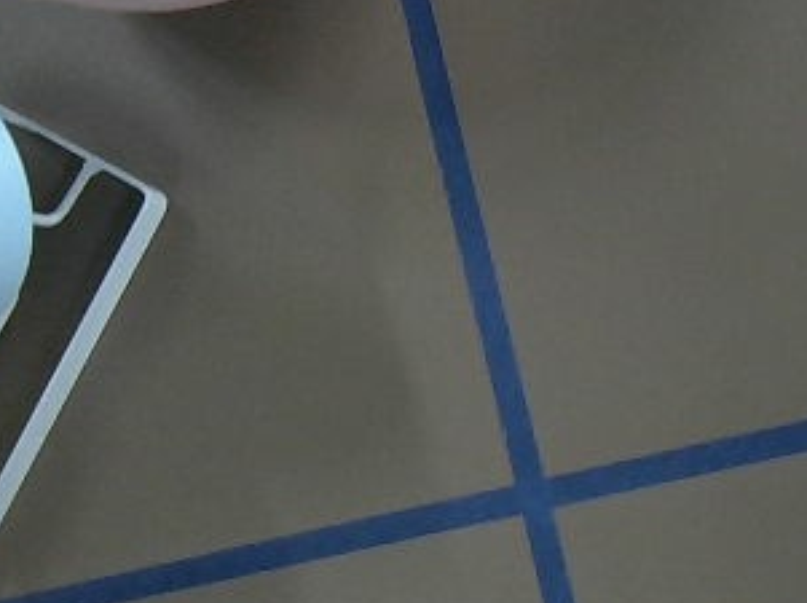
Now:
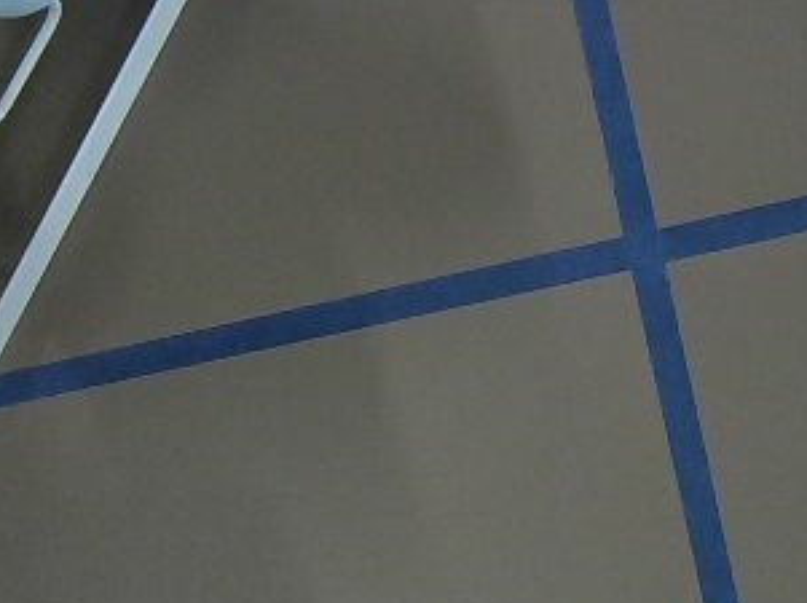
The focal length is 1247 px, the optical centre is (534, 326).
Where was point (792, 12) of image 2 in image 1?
[658, 285]
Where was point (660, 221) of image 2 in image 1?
[548, 471]
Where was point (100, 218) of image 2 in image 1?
[55, 469]
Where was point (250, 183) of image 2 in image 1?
[186, 438]
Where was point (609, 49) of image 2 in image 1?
[499, 318]
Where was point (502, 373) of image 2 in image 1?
out of view
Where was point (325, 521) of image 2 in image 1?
out of view
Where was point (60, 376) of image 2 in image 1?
out of view
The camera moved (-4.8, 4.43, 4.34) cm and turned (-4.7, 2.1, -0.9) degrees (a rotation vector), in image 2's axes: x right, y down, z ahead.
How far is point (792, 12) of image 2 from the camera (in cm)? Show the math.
Match in image 1: (658, 285)
Lens distortion: small
Without the rotation = (658, 285) rotated by (4.7, -2.1, 0.9) degrees = (614, 184)
Disparity in x = 614 - 792 = -178 px
Pixels from centre = 614 - 534 = 80 px
Depth = (focal length * move right - pixels from centre * move ahead) / disparity = (1247 * (-4.8) - 80 * 4.34) / (-178) = (-5985.6 - 347.2) / (-178) = -6332.8 / (-178) = 35.6 cm
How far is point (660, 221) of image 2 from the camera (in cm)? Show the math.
Match in image 1: (548, 471)
Lens distortion: small
Without the rotation = (548, 471) rotated by (4.7, -2.1, 0.9) degrees = (501, 368)
Disparity in x = 501 - 660 = -159 px
Pixels from centre = 501 - 534 = -33 px
Depth = (focal length * move right - pixels from centre * move ahead) / disparity = (1247 * (-4.8) - (-33) * 4.34) / (-159) = (-5985.6 - (-143.22)) / (-159) = -5842.38 / (-159) = 36.7 cm
